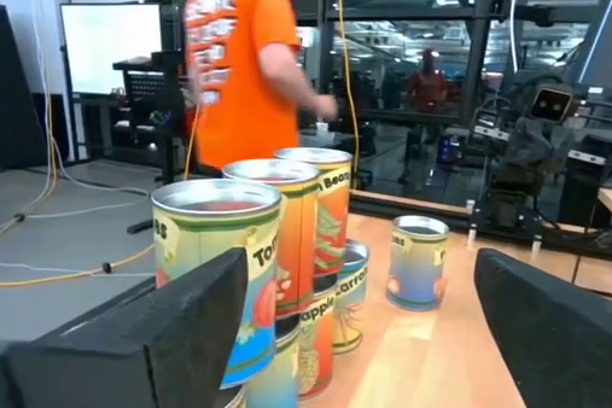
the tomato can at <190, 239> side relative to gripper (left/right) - Left
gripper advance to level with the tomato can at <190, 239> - 6.8 centimetres
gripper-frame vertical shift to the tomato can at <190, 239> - 2.7 centimetres down
